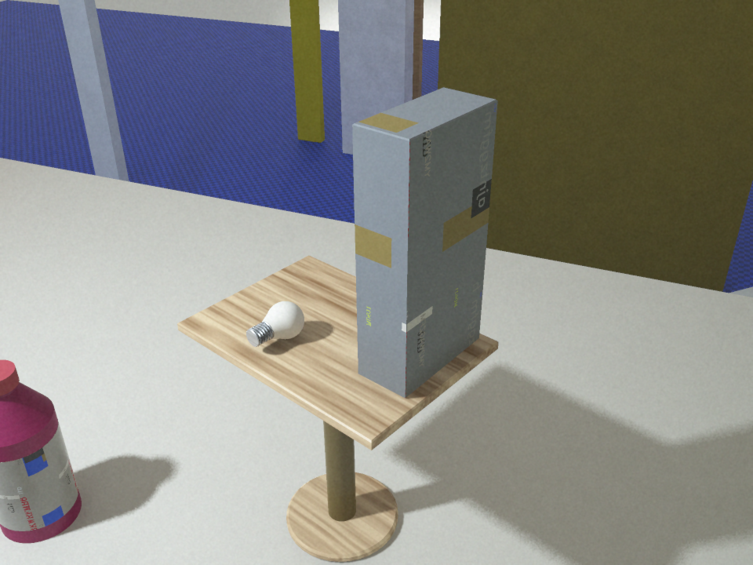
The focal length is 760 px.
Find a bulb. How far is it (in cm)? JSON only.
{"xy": [278, 324], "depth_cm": 52.9}
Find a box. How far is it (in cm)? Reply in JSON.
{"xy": [420, 233], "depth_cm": 43.7}
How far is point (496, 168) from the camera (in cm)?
231.8
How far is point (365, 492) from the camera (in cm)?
66.9
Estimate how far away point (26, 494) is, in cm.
60.7
